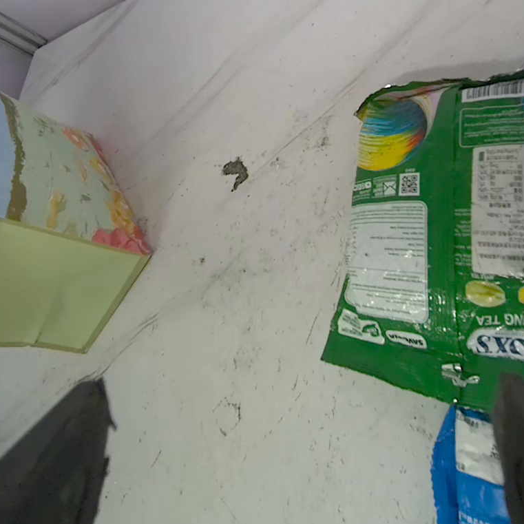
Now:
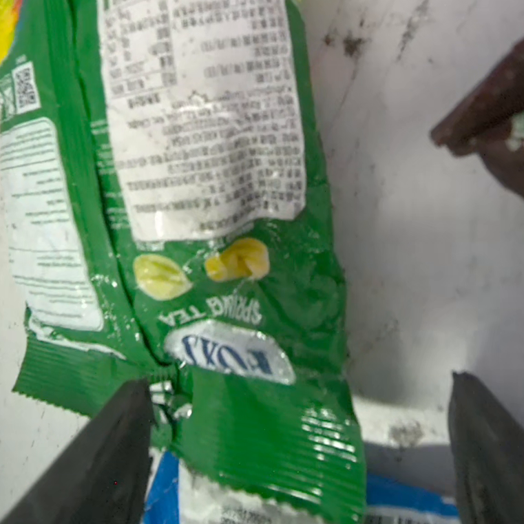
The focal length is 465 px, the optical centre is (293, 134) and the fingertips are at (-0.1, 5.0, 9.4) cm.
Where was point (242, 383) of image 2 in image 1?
[522, 363]
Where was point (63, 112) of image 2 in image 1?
[435, 200]
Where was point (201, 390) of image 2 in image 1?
[487, 367]
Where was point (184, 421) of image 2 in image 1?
[471, 387]
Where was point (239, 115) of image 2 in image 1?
out of view
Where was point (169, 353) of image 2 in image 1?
[466, 345]
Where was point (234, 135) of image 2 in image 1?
out of view
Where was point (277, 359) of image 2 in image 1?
out of view
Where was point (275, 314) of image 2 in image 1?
out of view
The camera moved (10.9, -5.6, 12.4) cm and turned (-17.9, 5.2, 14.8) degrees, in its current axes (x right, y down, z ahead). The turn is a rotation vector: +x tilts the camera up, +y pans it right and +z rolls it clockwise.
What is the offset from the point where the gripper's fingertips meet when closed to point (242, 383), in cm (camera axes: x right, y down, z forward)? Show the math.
Match in image 1: (522, 363)
Lens distortion: small
Without the rotation = (522, 363) rotated by (17.9, -5.2, -14.8) degrees = (484, 146)
Shift in x = 484 - 242 = 242 px
Pixels from centre = 484 - 293 = 191 px
Depth = (focal length * move right - pixels from centre * move ahead) / shift = (465 * 10.9 - 191 * 12.4) / 242 = (5068.5 - 2368.4) / 242 = 2700.1 / 242 = 11.2 cm
Right of the camera ≈ -1.2 cm
Down from the camera ≈ 5.6 cm
From the fingertips = (right, down, depth) - fingertips = (-1.2, 5.6, 11.2) - (-0.1, 5.0, 9.4) = (-1.1, 0.6, 1.8) cm
Would closing now pinch that exact spot? maybe
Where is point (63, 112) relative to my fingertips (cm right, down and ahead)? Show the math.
Match in image 1: (435, 200)
Lens distortion: small
Without the rotation = (435, 200) rotated by (17.9, -5.2, -14.8) degrees = (385, 22)
Shift in x = 385 - 63 = 322 px
Pixels from centre = 385 - 293 = 92 px
Depth = (focal length * move right - pixels from centre * move ahead) / shift = (465 * 10.9 - 92 * 12.4) / 322 = (5068.5 - 1140.8) / 322 = 3927.7 / 322 = 12.2 cm
Right of the camera = (x - centre x) * depth / focal length = (63 - 293) * 12.2 / 465 = -6.0 cm
Down from the camera = (y - centre y) * depth / focal length = (112 - 134) * 12.2 / 465 = -0.6 cm
From the fingertips = (right, down, depth) - fingertips = (-6.0, -0.6, 12.2) - (-0.1, 5.0, 9.4) = (-5.9, -5.6, 2.8) cm
Would closing now pinch that exact spot? no
